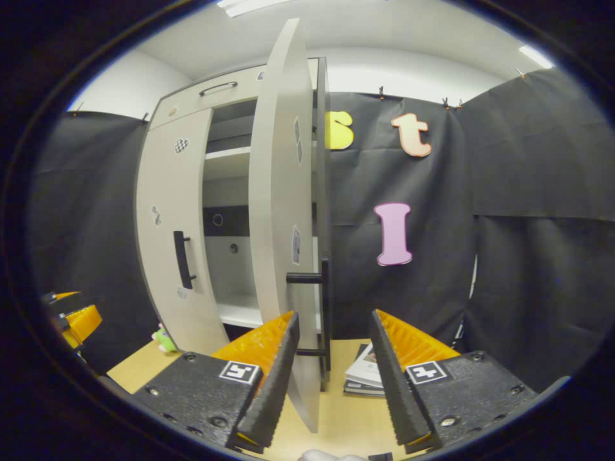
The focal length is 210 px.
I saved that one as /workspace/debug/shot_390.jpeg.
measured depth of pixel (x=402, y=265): 874 millimetres
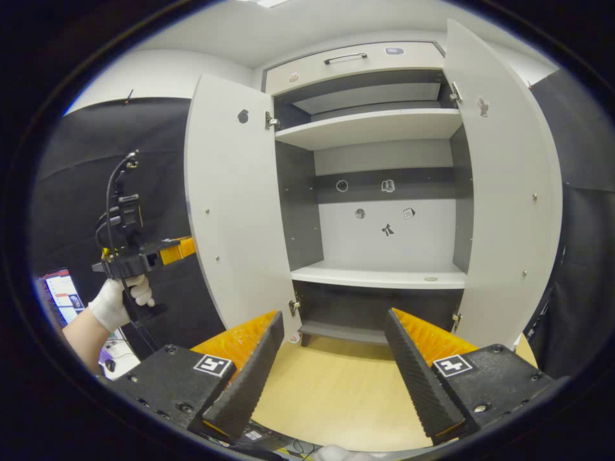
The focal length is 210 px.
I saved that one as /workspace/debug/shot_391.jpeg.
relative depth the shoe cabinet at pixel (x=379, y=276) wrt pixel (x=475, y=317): 280 millimetres
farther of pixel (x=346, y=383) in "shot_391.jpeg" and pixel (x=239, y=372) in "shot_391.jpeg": pixel (x=346, y=383) in "shot_391.jpeg"
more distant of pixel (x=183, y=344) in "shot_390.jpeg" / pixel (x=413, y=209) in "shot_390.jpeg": pixel (x=413, y=209) in "shot_390.jpeg"
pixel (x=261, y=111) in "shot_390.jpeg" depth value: 118 millimetres
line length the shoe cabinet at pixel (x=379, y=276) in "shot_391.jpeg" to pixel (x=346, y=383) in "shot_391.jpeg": 434 millimetres
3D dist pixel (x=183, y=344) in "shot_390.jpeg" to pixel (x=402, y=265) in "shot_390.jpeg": 981 millimetres
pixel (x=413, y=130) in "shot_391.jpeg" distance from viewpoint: 457 millimetres
